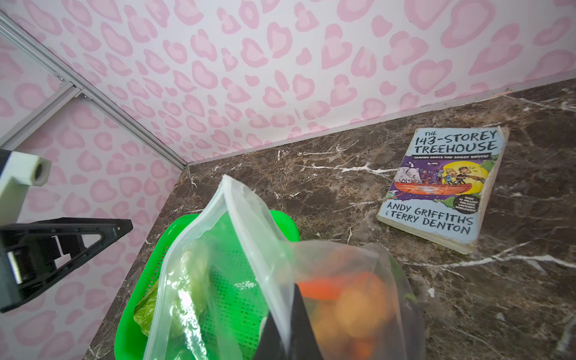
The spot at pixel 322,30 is 0.21 meters above the counter.
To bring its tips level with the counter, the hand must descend 0.28 meters.
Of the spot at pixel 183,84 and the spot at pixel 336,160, the spot at pixel 336,160 is lower.
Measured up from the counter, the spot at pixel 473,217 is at 0.03 meters.
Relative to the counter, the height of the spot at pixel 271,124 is 0.05 meters.
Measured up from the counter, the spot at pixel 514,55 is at 0.05 meters.
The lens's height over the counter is 0.37 meters.
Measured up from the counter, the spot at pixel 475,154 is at 0.03 meters.
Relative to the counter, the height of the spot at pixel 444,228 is 0.03 meters.
